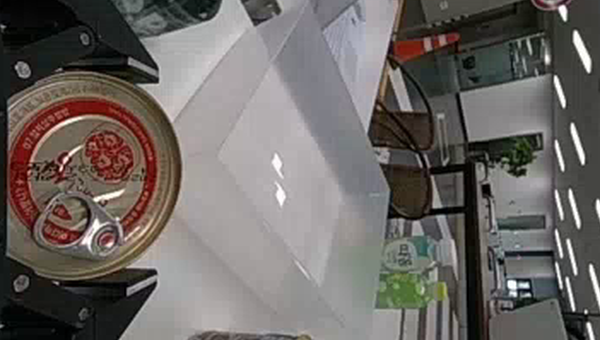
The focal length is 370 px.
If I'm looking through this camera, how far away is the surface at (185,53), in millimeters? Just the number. 330
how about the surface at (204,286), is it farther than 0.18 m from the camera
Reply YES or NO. YES
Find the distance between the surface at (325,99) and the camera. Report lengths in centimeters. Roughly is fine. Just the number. 48
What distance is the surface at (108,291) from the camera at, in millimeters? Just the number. 130
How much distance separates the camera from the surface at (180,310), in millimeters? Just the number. 292
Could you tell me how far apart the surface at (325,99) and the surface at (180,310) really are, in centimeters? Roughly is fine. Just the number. 30
